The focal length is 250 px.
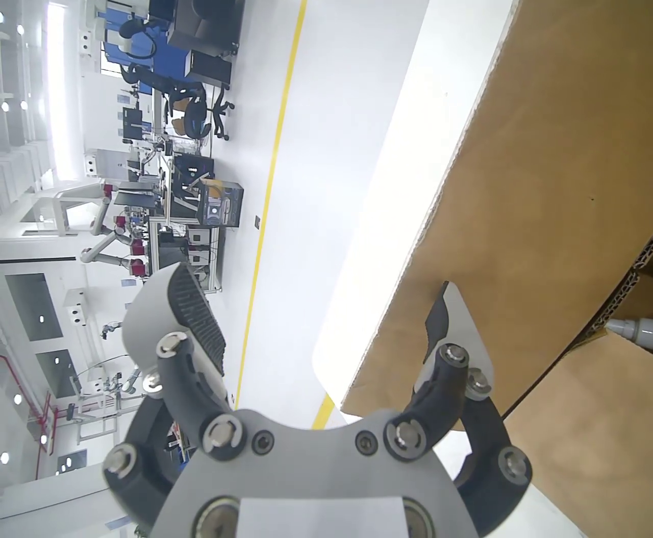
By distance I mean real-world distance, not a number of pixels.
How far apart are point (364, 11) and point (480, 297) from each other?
5.812 ft

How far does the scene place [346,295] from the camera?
1.757 feet

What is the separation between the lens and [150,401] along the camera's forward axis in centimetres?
7.3

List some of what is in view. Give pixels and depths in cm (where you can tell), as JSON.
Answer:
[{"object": "white table", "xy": [408, 168], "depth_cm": 39.2}, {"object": "long bright strip", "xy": [57, 92]}]

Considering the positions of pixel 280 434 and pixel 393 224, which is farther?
pixel 393 224

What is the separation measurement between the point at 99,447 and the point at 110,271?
3.513 meters

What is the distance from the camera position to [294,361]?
6.383ft

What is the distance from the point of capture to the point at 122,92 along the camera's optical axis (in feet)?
15.082

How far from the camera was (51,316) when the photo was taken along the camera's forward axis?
15.410 feet

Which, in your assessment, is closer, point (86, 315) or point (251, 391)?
point (251, 391)

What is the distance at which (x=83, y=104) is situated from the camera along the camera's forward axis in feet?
14.617

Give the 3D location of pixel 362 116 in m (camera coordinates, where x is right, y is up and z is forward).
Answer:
(0.235, 0.827, 1.264)

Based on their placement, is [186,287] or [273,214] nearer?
[186,287]

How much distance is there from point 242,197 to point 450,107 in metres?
2.612

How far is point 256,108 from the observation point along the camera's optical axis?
2275 mm

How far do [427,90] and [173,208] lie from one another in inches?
118.07

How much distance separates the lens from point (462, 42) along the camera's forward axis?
30.6 cm

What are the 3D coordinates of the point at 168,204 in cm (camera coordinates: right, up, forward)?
(-159.0, 72.4, 253.3)
